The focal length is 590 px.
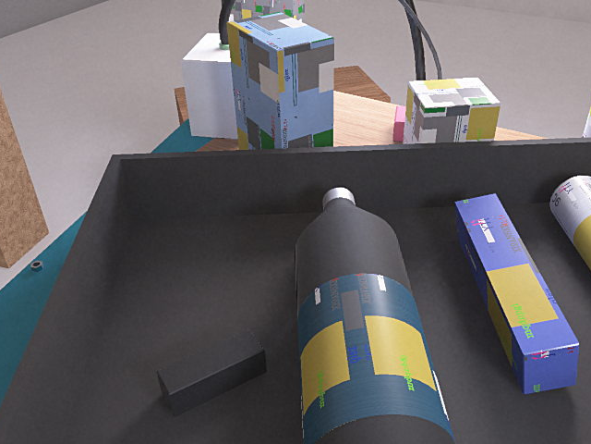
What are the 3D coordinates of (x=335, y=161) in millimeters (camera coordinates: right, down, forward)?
(40, -60, 587)

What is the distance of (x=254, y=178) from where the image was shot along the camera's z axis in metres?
0.60

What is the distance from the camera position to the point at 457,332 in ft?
1.57

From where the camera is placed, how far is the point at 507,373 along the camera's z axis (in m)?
0.44

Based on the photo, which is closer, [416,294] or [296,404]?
[296,404]

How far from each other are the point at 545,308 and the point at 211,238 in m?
0.32

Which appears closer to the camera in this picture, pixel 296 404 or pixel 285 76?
pixel 296 404

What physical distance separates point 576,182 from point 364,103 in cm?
36.0

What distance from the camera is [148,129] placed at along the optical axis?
8.255 feet

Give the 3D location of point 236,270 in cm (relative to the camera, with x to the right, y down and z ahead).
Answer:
(-5.4, 4.5, 55.0)

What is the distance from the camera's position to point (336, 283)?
0.40m

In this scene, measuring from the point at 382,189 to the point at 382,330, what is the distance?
266 millimetres

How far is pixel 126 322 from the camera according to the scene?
0.50m

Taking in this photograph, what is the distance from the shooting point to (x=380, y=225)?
1.528 feet

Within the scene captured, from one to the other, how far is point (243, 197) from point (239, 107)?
4.53 inches

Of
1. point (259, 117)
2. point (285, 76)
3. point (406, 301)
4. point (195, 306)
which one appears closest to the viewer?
point (406, 301)

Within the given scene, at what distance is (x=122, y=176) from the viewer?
58.2 cm

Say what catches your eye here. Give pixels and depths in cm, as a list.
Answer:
- box (282, 82): 56.5 cm
- bottle (361, 335): 36.1 cm
